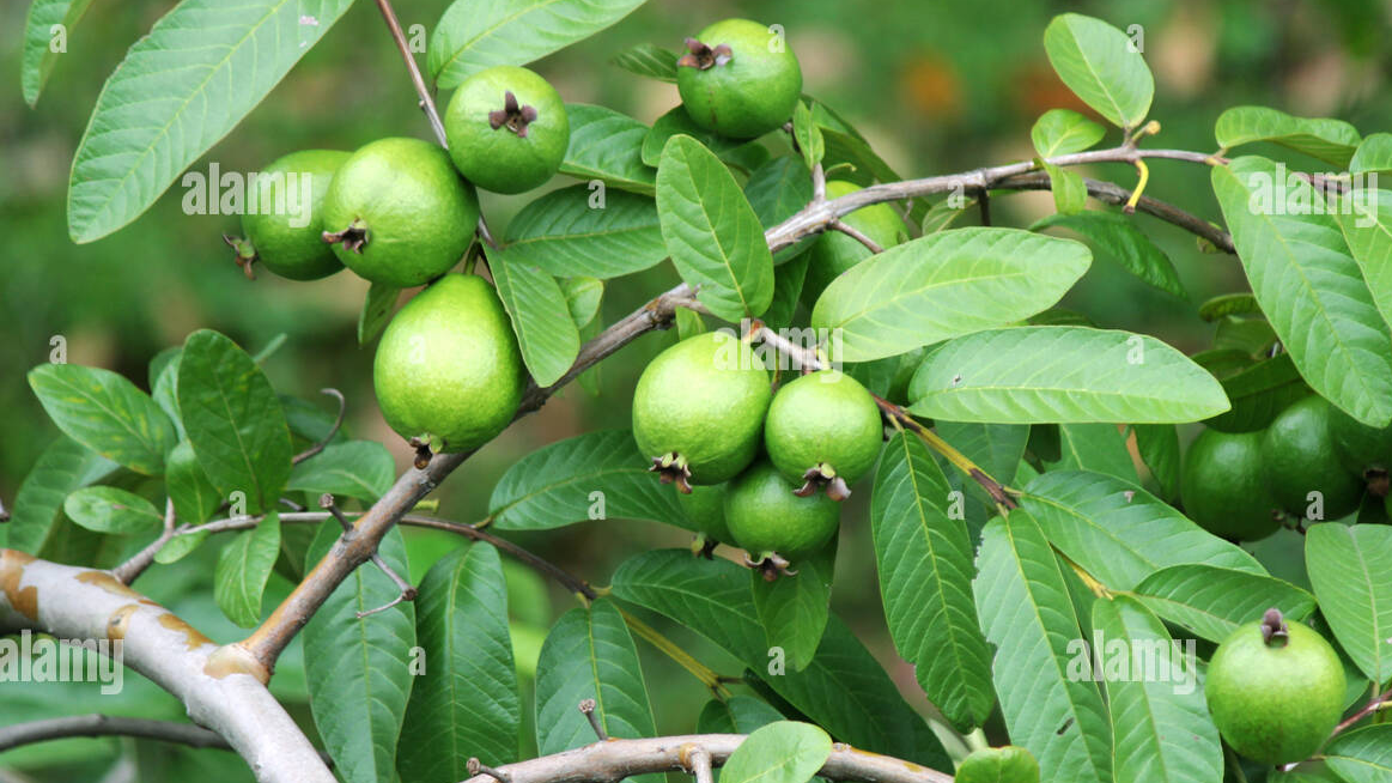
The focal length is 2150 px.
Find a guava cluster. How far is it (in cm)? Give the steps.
Pixel: (421, 246)
Edges: (419, 463), (466, 80)
Apparent size = √((466 − 419)² + (463 − 80)²) = 386 px
Actual size ≈ 10.4 cm
Depth = focal length × actual size / apparent size = 2150 × 10.4 / 386 = 57.9 cm
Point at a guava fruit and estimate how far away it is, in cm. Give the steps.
Pixel: (449, 366)
Edges: (424, 463), (466, 273)
Apparent size = √((466 − 424)² + (463 − 273)²) = 195 px
Actual size ≈ 5.2 cm
Depth = focal length × actual size / apparent size = 2150 × 5.2 / 195 = 57.3 cm
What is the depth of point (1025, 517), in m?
0.577
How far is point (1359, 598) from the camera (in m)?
0.571
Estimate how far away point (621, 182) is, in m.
0.619
